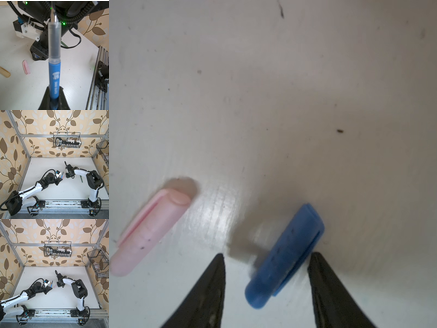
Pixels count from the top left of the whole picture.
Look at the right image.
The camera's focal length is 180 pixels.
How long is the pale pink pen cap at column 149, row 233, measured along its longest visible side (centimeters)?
5.8cm.
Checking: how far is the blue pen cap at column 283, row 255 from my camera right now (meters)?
0.092m.
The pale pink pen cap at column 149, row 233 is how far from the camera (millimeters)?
94mm.
